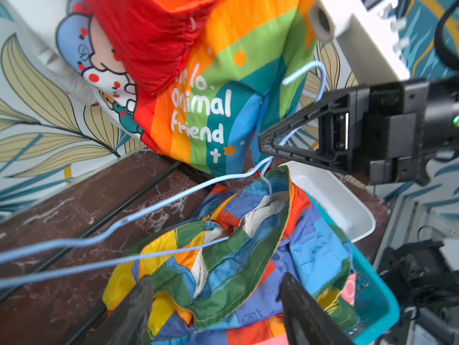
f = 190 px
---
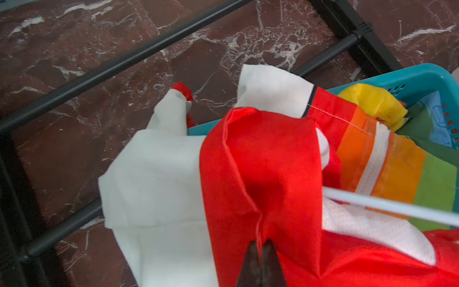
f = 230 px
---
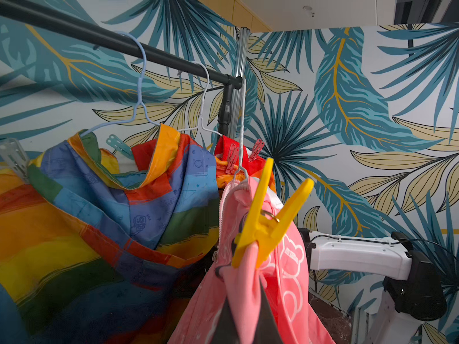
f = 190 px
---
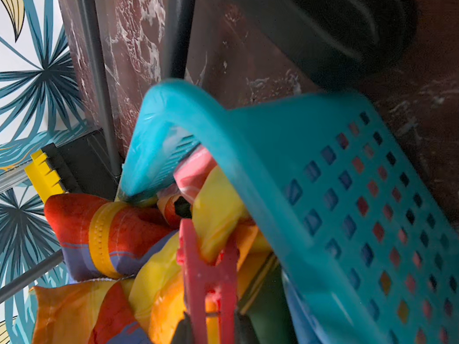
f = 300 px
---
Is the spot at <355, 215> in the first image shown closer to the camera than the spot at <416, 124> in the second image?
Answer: no
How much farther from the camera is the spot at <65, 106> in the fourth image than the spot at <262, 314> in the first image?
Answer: 515 mm
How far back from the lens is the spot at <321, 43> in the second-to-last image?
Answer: approximately 667 mm
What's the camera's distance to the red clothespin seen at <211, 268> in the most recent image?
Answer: approximately 104 mm
